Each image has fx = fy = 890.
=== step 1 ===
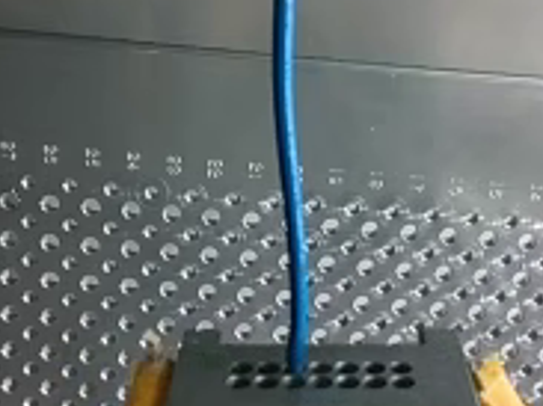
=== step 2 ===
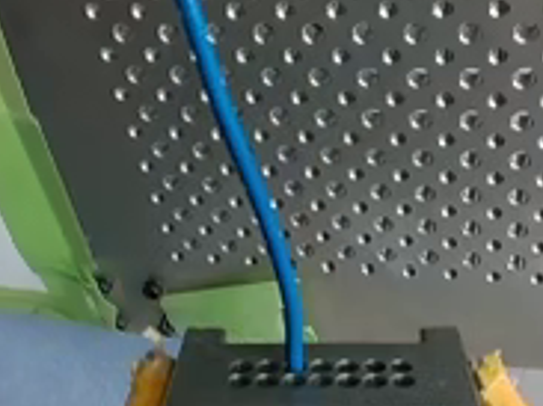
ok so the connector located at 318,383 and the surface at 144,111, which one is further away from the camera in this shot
Probably the surface at 144,111.
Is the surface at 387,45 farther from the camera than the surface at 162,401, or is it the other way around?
Probably the surface at 387,45.
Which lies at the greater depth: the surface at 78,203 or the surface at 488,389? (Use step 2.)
The surface at 78,203 sits farther back.
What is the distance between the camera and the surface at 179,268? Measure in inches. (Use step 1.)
17.9 inches or so.
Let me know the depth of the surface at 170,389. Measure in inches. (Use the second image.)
Roughly 4.7 inches from the viewpoint.
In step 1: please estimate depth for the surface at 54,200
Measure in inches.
The surface at 54,200 sits about 17.7 inches away.
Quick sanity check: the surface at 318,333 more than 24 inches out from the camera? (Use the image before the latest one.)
No
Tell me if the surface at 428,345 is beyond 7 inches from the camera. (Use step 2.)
No
